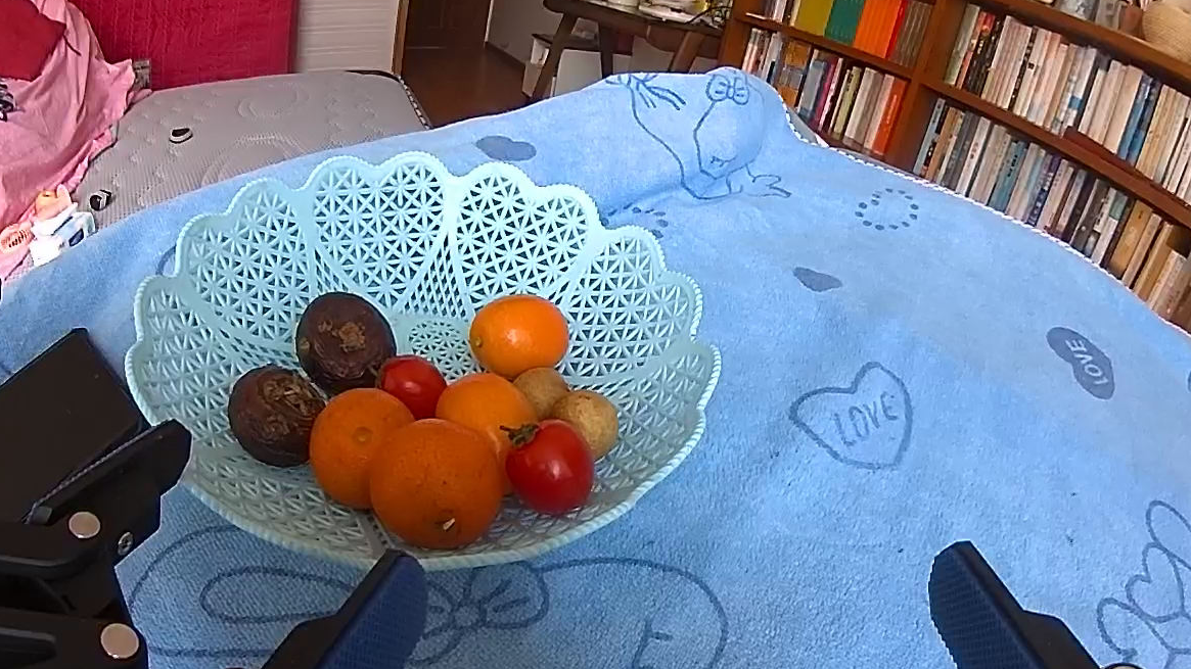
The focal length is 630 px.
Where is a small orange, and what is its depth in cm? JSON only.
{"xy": [516, 332], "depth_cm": 24.3}
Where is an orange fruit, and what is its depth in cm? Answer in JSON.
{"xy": [437, 475], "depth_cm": 16.4}
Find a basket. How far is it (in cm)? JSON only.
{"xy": [430, 244], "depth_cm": 28.4}
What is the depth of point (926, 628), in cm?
20.5
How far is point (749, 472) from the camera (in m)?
0.250
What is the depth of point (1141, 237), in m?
0.978
